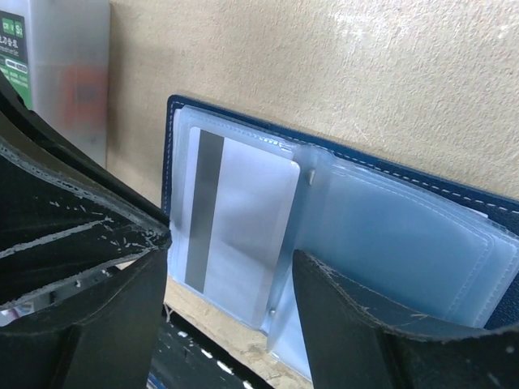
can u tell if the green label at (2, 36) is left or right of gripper Left
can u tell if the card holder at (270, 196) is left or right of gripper Right
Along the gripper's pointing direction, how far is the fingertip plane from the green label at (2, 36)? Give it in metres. 0.098 metres
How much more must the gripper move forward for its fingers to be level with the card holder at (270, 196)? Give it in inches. 0.6 inches
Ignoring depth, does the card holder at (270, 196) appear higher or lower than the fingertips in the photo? Higher
